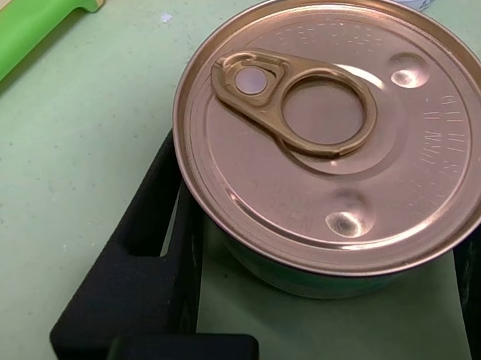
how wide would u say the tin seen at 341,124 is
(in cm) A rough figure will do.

Approx. 7cm

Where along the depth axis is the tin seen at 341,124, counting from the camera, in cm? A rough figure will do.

Approx. 10cm

